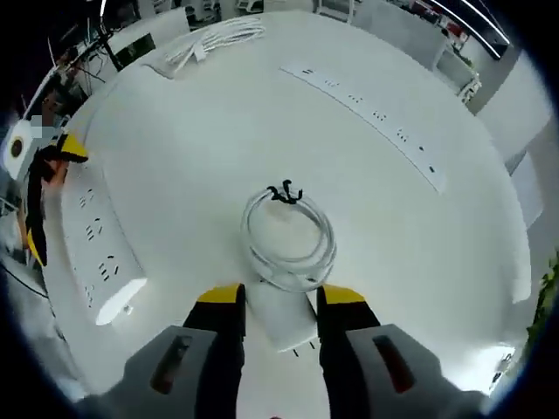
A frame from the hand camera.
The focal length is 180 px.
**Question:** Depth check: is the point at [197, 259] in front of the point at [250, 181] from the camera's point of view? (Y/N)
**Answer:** Y

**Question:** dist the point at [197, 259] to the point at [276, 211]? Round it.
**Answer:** 8 cm

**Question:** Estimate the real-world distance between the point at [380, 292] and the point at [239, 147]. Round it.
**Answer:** 19 cm

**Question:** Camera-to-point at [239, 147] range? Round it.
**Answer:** 17 cm

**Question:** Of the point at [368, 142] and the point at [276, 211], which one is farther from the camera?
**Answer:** The point at [368, 142]

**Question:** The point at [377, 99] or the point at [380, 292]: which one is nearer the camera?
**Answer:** The point at [380, 292]

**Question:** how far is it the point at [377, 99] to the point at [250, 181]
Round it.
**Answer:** 24 cm

